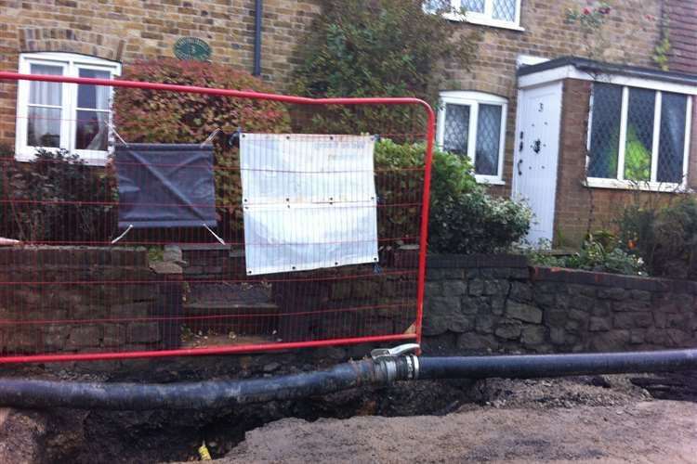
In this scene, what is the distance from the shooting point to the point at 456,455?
173 inches

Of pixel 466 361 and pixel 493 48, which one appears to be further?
pixel 493 48

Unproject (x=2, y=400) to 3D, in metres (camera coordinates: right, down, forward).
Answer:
(-2.10, 1.02, 4.00)

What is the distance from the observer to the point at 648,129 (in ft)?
32.0

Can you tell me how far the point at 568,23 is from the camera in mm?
10516

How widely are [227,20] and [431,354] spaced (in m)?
5.62

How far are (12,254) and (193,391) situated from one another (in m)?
1.57

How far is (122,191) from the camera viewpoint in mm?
4492

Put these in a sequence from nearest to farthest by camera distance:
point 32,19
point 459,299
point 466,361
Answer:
1. point 466,361
2. point 459,299
3. point 32,19

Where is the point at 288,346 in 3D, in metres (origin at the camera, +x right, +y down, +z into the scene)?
(-0.44, 0.85, 4.89)

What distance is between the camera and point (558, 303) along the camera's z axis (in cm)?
630

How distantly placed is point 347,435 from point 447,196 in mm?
2432

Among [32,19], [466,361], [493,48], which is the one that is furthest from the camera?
[493,48]

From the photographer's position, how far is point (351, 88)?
28.5 feet

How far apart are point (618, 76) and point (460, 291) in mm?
5237

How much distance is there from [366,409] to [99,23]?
6175 mm

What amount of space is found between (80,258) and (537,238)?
675cm

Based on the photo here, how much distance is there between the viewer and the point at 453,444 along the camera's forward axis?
4555 mm

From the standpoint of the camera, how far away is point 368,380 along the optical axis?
459 cm

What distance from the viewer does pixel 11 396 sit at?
13.2 feet

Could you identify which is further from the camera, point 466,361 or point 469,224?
point 469,224

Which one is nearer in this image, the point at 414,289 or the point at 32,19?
the point at 414,289

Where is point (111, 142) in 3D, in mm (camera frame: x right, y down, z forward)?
(-1695, -640, 4711)
